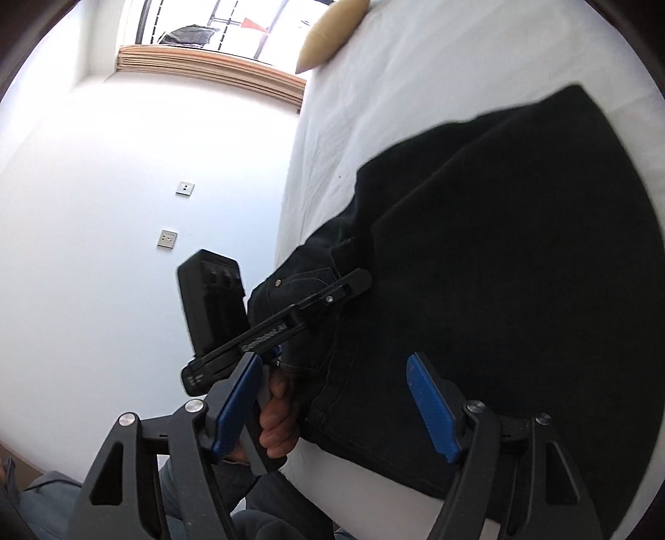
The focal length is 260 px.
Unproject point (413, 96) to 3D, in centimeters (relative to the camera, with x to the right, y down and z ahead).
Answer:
(9.7, -22.2, 22.8)

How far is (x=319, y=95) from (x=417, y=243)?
708mm

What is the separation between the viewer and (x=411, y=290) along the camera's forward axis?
169mm

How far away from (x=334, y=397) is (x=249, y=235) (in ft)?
3.989

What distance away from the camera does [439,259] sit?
148 mm

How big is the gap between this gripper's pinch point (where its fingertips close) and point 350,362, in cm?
8.5

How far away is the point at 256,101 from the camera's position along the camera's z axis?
5.383 ft

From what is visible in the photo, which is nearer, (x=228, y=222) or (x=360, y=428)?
(x=360, y=428)

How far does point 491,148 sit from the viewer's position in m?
0.106

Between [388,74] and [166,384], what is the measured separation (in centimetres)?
125.5

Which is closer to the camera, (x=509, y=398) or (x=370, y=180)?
(x=509, y=398)

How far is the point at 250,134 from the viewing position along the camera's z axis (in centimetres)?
151.5

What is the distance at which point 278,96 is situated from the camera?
1734 mm

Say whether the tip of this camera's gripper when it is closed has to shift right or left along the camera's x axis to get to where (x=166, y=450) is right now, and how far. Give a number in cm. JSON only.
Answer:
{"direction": "left", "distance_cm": 5.4}

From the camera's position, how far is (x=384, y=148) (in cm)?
26.1

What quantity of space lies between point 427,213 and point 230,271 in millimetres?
169

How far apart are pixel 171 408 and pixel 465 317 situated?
118.0 cm

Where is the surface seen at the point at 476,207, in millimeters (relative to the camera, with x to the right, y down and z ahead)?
(82, -44, 122)

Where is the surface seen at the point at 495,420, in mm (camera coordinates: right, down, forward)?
(52, 43, 61)

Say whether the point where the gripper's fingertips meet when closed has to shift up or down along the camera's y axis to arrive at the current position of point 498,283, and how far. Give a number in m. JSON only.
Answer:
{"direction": "up", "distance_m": 0.038}

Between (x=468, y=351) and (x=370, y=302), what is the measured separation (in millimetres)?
92

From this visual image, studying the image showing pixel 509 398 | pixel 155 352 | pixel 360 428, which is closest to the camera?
pixel 509 398

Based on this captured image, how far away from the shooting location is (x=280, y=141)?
1647mm

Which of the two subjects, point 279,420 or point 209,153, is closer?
point 279,420

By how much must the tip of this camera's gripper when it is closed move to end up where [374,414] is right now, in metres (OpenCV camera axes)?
(0.031, 0.058, 0.041)

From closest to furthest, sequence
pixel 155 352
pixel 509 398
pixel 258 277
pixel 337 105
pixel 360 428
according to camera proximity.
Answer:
pixel 509 398, pixel 360 428, pixel 337 105, pixel 155 352, pixel 258 277

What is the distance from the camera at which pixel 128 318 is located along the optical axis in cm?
87.2
